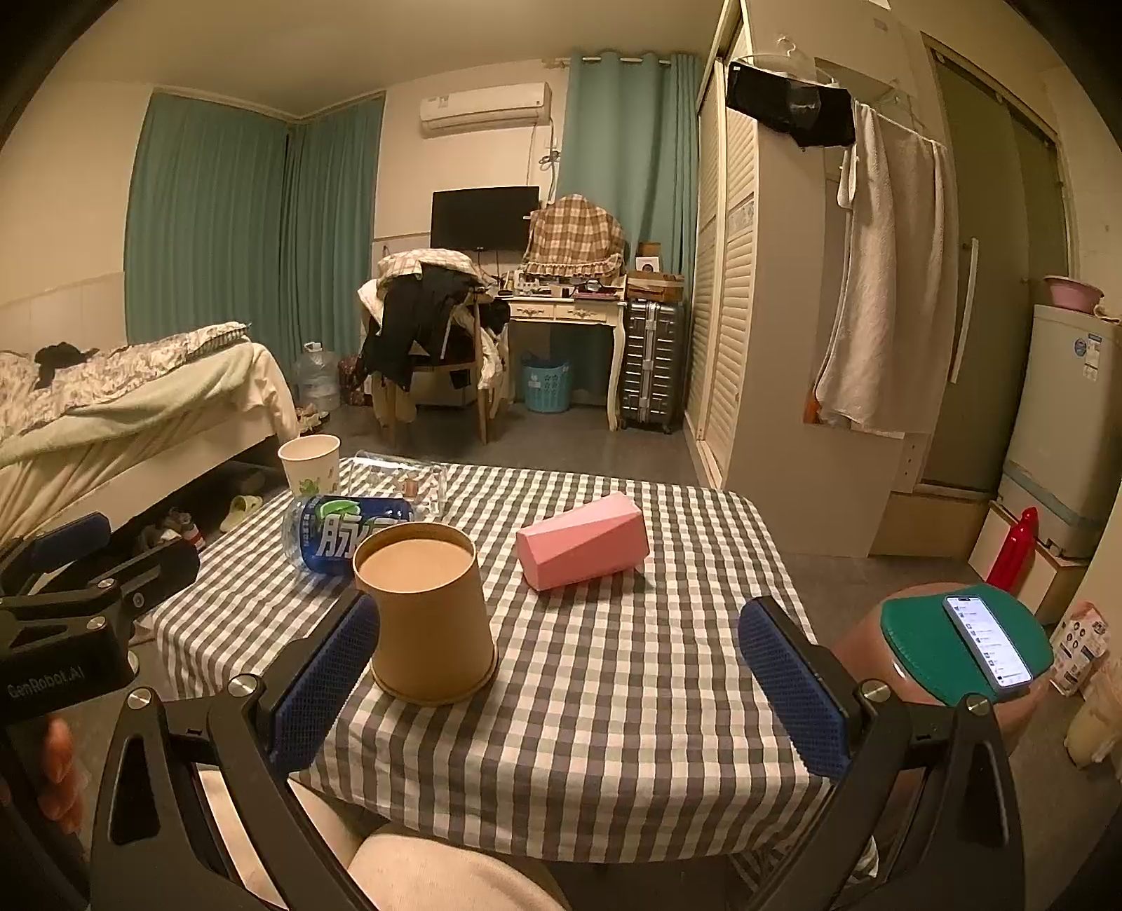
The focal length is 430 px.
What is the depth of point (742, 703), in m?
0.23
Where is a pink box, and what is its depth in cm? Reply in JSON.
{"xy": [583, 539], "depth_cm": 33.0}
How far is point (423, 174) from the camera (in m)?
2.38
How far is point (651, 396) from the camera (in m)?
2.30
